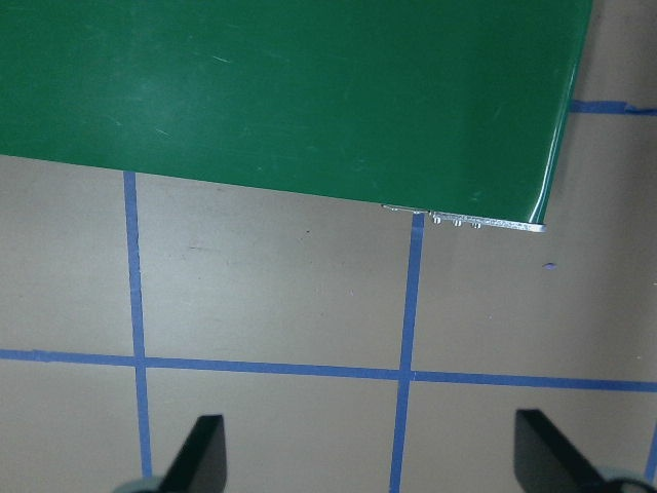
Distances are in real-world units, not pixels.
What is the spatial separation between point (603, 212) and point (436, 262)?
0.143 metres

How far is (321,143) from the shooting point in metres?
0.319

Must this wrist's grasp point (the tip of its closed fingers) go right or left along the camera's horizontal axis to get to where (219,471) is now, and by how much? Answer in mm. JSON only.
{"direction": "left", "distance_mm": 44}

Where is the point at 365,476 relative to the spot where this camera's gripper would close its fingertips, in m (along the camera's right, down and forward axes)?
(0.020, 0.169, 0.307)

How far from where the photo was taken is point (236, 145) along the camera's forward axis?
32.2 cm

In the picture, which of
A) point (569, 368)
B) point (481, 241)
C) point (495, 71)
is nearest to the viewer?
point (495, 71)

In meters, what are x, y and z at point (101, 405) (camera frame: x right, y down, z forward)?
(-0.225, 0.156, 0.456)

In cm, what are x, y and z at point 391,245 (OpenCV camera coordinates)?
(4.9, 0.2, 40.8)

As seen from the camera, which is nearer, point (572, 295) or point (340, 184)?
point (340, 184)

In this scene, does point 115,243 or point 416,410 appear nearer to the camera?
point 115,243

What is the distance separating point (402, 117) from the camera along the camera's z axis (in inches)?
12.35

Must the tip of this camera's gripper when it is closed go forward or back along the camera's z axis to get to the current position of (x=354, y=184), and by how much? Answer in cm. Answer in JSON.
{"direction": "forward", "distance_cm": 16.4}

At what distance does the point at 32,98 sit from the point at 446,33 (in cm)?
28.0

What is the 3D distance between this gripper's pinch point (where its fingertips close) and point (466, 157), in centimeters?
21.1

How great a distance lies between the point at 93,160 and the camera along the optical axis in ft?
1.075

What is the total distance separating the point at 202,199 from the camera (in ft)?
1.323

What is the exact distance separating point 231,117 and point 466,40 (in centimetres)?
16.0

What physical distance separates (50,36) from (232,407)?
33.7 centimetres

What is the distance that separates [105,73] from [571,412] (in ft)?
1.572

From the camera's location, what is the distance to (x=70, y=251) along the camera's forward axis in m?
0.418

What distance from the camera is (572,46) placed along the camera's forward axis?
0.984ft

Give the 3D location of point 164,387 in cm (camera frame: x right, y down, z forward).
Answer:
(-16.1, 13.7, 44.9)

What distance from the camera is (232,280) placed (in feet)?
1.380

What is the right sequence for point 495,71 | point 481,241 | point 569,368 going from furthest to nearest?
point 569,368
point 481,241
point 495,71

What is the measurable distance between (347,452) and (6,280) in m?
0.354

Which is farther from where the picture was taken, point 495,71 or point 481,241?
point 481,241

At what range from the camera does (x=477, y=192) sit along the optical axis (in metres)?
0.321
